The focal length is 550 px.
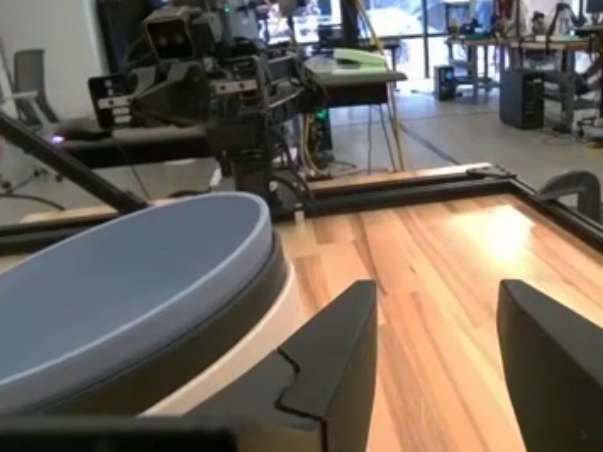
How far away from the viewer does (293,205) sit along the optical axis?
762 millimetres

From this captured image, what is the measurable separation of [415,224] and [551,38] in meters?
3.95

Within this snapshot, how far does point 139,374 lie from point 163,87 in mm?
385

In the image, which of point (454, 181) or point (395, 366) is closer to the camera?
point (395, 366)

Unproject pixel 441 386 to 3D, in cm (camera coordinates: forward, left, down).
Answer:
(39.6, -10.3, 11.8)

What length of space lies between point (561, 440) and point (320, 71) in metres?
1.13

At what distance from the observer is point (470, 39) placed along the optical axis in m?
4.61

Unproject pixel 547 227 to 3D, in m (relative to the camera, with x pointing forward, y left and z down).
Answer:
(0.655, -0.311, 0.003)

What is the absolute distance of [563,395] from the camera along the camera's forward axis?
72 millimetres

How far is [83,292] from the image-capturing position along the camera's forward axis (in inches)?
11.90

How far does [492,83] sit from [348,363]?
5304 mm

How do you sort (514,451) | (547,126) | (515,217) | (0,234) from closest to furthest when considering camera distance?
(514,451) < (515,217) < (0,234) < (547,126)

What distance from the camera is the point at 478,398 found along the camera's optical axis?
379 millimetres

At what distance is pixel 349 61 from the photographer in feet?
4.02

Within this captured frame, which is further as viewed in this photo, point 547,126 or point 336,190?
point 547,126

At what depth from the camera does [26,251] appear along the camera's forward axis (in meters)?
0.78

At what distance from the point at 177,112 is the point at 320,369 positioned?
52.8 centimetres

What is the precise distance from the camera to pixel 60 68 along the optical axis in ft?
16.53

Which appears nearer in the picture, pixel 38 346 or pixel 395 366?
pixel 38 346

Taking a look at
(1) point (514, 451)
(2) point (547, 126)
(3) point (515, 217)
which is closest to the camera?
(1) point (514, 451)

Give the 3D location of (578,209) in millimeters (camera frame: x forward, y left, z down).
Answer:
(686, -371, -22)

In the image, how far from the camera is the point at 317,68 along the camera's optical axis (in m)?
1.17

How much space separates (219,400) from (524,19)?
16.539 feet
